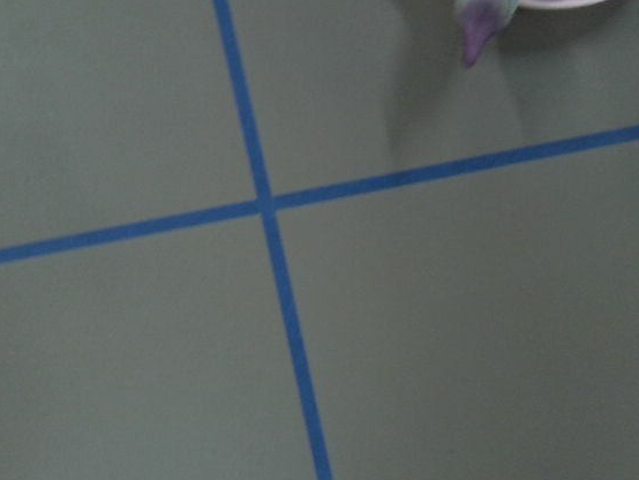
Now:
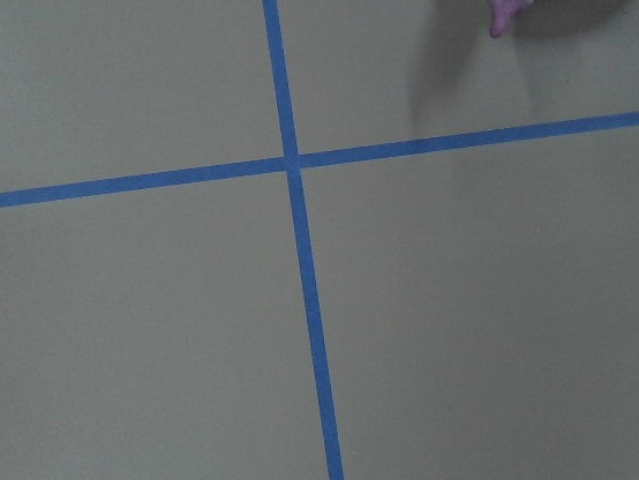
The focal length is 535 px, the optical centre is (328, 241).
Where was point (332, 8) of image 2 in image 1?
[301, 37]
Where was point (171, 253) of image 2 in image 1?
[144, 307]
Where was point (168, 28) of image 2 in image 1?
[130, 71]
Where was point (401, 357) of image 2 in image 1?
[392, 405]
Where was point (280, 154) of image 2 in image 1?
[253, 196]
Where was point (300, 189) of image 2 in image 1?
[276, 233]
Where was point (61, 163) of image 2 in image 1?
[28, 220]
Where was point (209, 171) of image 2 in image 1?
[179, 219]
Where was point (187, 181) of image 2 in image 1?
[157, 231]
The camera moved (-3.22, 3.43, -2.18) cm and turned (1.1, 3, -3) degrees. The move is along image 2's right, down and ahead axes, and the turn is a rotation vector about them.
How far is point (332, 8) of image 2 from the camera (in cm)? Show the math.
Match in image 1: (301, 37)
Lens distortion: small
Without the rotation = (301, 37) rotated by (-1.1, -3, 3) degrees = (284, 46)
Disparity in x = 284 - 332 = -48 px
Pixels from centre = 284 - 328 = -44 px
Depth = (focal length × move right - pixels from centre × move ahead) / disparity = (535 × (-3.22) - (-44) × (-2.18)) / (-48) = (-1722.7 - 95.92) / (-48) = -1818.62 / (-48) = 37.9 cm
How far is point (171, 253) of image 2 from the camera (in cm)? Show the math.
Match in image 1: (144, 307)
Lens distortion: small
Without the rotation = (144, 307) rotated by (-1.1, -3, 3) degrees = (108, 308)
Disparity in x = 108 - 171 = -63 px
Pixels from centre = 108 - 328 = -220 px
Depth = (focal length × move right - pixels from centre × move ahead) / disparity = (535 × (-3.22) - (-220) × (-2.18)) / (-63) = (-1722.7 - 479.6) / (-63) = -2202.3 / (-63) = 35.0 cm
